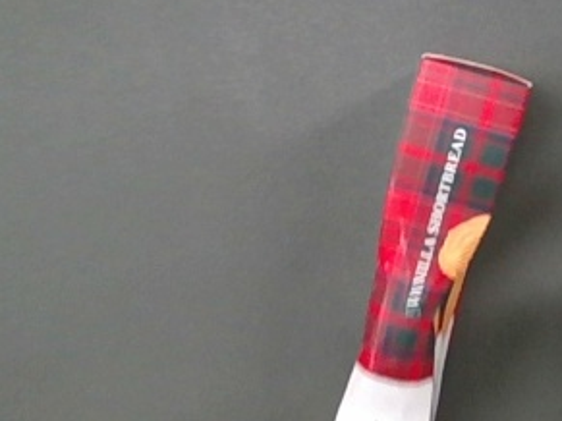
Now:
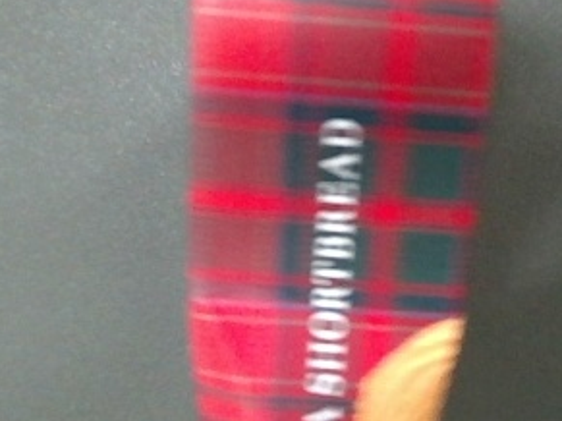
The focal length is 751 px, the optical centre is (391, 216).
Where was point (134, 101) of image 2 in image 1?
[335, 101]
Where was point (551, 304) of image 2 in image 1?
[543, 254]
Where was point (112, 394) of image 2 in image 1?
[285, 263]
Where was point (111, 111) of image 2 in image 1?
[322, 104]
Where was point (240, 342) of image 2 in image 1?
[416, 215]
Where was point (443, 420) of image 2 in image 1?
[470, 310]
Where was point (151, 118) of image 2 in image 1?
[343, 112]
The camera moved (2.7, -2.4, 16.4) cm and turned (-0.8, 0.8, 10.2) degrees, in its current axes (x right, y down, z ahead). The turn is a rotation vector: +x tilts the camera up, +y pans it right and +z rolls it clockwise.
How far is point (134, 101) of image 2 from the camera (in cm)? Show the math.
Match in image 1: (335, 101)
Lens distortion: small
Without the rotation = (335, 101) rotated by (0.8, -0.8, -10.2) degrees = (304, 103)
Parallax in x = 304 - 134 = 170 px
Pixels from centre = 304 - 391 = -87 px
Depth = (focal length · move right - pixels from centre · move ahead) / parallax = (751 · 2.7 - (-87) · 16.4) / 170 = (2027.7 - (-1426.8)) / 170 = 3454.5 / 170 = 20.3 cm
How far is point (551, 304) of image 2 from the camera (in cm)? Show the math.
Match in image 1: (543, 254)
Lens distortion: small
Without the rotation = (543, 254) rotated by (0.8, -0.8, -10.2) degrees = (535, 217)
Parallax in y = 217 - 304 = -87 px
Pixels from centre = 217 - 216 = 1 px
Depth = (focal length · move down - pixels from centre · move ahead) / parallax = (751 · (-2.4) - 1 · 16.4) / (-87) = (-1802.4 - 16.4) / (-87) = -1818.8 / (-87) = 20.9 cm
